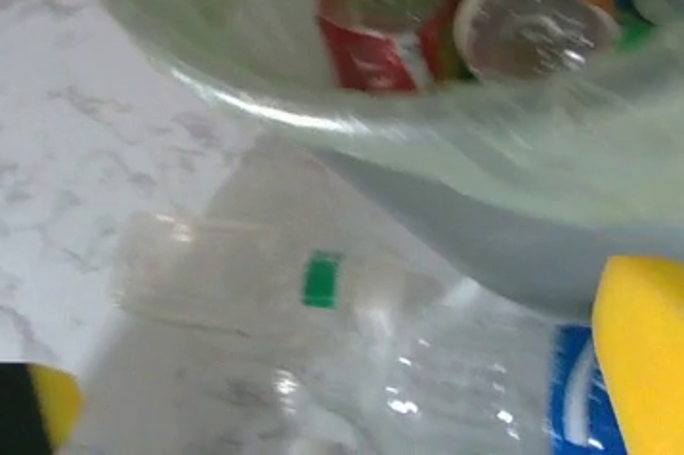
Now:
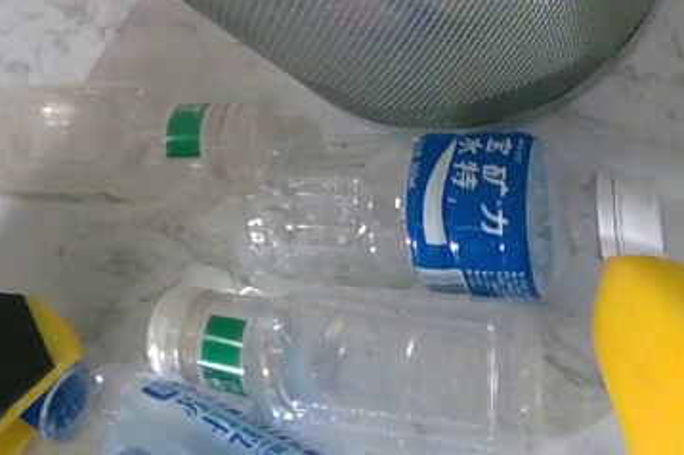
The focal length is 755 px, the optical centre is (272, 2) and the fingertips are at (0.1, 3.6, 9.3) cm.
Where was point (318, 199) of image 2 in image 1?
[457, 376]
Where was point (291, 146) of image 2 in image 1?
[424, 312]
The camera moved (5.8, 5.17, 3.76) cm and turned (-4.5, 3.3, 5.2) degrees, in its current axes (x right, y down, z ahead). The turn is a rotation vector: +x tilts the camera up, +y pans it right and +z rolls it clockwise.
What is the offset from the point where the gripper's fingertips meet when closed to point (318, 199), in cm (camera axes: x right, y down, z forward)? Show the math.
Match in image 1: (457, 376)
Lens distortion: small
With the camera's turn undone = (457, 376) rotated by (4.5, -3.3, -5.2) degrees = (435, 285)
Parallax in x = 435 - 318 = 117 px
Pixels from centre = 435 - 272 = 163 px
Depth = (focal length × move right - pixels from centre × move ahead) / parallax = (755 × 5.8 - 163 × 3.76) / 117 = (4379 - 612.88) / 117 = 3766.12 / 117 = 32.2 cm
Right of the camera = (x - centre x) × depth / focal length = (318 - 272) × 32.2 / 755 = 2.0 cm
Down from the camera = (y - centre y) × depth / focal length = (199 - 2) × 32.2 / 755 = 8.4 cm
Offset = (right, down, depth) - fingertips = (2.0, 8.4, 32.2) - (0.1, 3.6, 9.3) = (1.9, 4.8, 22.9) cm
If I closed now, would that point be between the fingertips? no
